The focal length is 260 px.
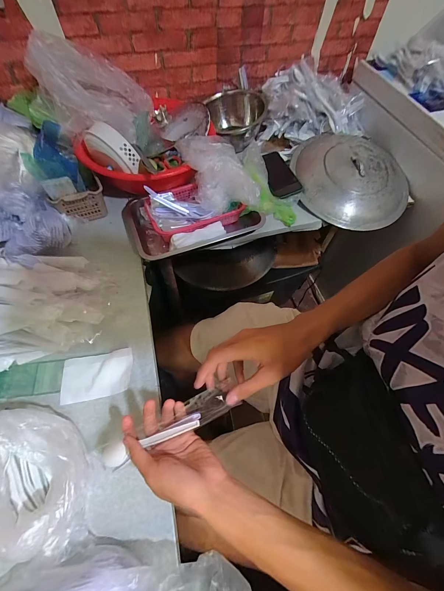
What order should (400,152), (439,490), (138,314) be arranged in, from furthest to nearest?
1. (400,152)
2. (138,314)
3. (439,490)

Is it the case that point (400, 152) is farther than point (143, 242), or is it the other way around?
point (400, 152)

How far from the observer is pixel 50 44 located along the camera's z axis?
0.531m

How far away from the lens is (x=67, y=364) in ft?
1.541

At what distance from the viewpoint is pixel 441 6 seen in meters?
0.800

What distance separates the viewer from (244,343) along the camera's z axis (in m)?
0.337

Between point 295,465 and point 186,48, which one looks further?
point 186,48

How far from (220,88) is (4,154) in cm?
64.0

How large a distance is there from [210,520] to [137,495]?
0.539 ft

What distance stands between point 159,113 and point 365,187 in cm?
55.9

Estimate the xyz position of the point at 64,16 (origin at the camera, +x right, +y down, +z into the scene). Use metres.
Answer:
(-0.358, -0.635, 0.594)

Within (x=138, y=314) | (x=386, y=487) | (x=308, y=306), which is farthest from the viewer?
(x=308, y=306)

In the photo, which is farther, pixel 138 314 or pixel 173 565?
pixel 138 314

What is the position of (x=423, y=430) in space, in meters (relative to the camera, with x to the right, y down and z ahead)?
(0.192, 0.129, 0.248)

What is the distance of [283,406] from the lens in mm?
416

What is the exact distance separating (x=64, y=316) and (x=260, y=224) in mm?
444

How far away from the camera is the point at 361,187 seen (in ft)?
2.206

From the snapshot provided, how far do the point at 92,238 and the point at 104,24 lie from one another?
0.529 meters

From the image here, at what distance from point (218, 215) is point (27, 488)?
0.580 metres

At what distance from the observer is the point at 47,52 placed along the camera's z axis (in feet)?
1.724

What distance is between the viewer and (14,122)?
24.32 inches

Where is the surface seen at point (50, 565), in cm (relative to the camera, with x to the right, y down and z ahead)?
(-21.2, 33.6, 32.5)

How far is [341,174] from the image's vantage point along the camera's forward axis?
684mm
